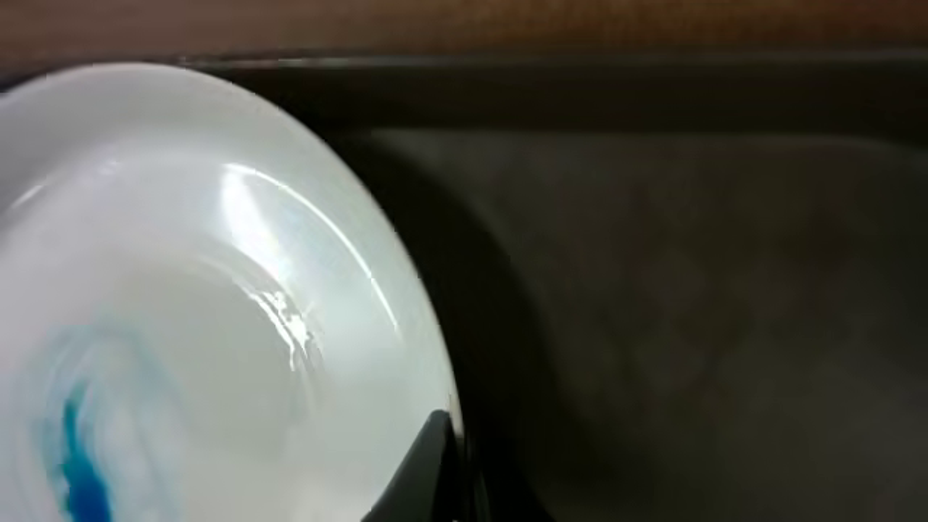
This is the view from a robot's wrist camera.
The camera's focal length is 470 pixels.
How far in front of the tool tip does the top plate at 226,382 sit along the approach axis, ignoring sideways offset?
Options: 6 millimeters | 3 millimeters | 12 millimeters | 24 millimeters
24 millimeters
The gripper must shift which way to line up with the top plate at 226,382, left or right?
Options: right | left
left
